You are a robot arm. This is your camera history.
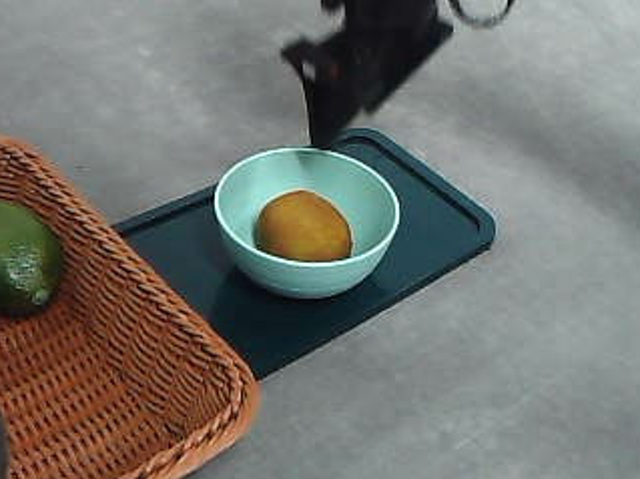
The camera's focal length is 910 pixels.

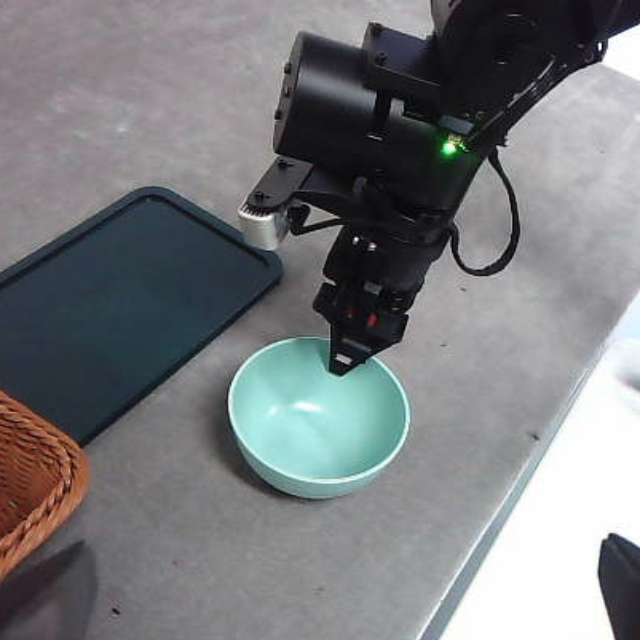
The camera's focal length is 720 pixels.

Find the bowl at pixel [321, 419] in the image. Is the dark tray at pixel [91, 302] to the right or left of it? left
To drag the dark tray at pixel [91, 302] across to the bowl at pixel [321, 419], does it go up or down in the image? down
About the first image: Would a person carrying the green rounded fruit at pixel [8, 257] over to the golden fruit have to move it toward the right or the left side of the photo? right
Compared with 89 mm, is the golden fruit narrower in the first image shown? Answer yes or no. yes
